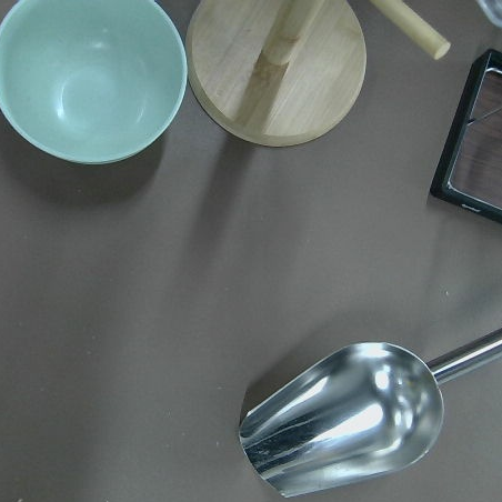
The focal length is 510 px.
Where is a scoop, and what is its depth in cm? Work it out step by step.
Pixel: (344, 417)
Edges: (382, 343), (415, 463)
Size in the image = √((415 − 382)² + (463 − 343)²) = 124 px
Physical size ≈ 9.0 cm
Distance = focal length × physical size / size in the image = 510 × 9.0 / 124 = 37.0 cm
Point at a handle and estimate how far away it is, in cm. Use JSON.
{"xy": [488, 345], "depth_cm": 37.1}
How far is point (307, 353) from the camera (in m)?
0.41
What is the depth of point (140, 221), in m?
0.41
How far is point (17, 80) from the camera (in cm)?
36.9
